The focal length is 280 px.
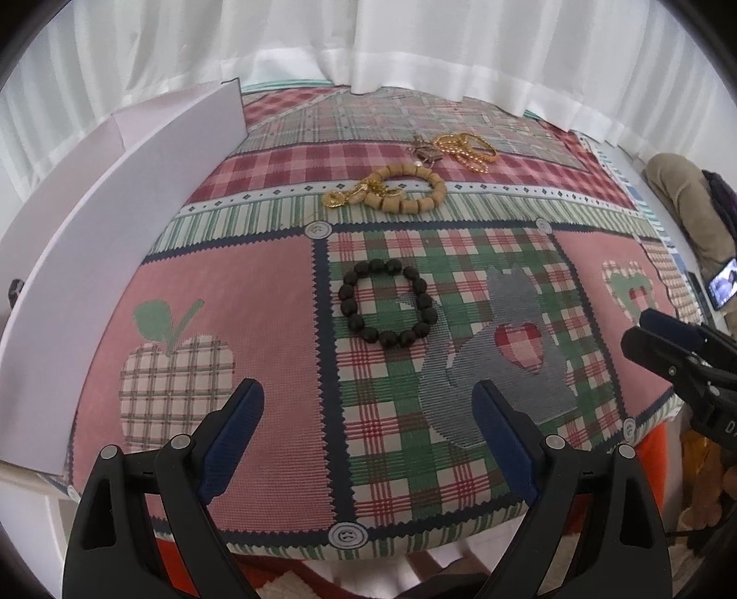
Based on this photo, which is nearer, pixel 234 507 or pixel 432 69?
pixel 234 507

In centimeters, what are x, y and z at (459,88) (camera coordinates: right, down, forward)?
(18.9, -44.1, 43.2)

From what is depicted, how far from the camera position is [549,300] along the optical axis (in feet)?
0.725

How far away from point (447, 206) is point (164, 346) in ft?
0.957

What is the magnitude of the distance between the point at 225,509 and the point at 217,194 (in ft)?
0.978

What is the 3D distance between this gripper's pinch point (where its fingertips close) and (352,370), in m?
0.052

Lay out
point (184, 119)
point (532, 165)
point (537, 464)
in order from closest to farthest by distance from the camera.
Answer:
point (537, 464), point (184, 119), point (532, 165)

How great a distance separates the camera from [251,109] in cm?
40.0

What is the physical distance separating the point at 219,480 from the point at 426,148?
37.7 centimetres

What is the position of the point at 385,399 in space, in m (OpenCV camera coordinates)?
(0.012, 0.059, 0.171)

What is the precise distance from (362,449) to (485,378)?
9.7 centimetres

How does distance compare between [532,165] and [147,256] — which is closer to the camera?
[147,256]

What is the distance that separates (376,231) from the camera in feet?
0.808

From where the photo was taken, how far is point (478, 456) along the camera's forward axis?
0.493ft

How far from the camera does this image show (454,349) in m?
0.193

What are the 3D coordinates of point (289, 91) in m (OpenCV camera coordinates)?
(-0.158, -0.439, 0.446)

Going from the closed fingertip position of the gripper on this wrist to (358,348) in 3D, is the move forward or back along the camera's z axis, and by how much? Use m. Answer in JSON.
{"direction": "forward", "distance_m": 0.060}

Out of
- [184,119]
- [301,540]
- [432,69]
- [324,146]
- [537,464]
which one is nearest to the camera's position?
[537,464]

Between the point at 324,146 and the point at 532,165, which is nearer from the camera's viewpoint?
the point at 324,146

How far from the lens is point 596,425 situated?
0.160 meters

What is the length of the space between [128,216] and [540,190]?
47.5 cm

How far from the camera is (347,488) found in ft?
0.454

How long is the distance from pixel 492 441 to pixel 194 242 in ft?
0.911

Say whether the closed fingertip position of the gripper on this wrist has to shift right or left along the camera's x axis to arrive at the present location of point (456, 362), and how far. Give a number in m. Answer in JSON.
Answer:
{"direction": "right", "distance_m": 0.063}

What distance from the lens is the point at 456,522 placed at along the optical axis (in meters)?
0.131

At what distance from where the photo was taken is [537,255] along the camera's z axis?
24.6 cm

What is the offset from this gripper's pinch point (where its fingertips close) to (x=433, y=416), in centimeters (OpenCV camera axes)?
(4.2, 3.5, 3.5)
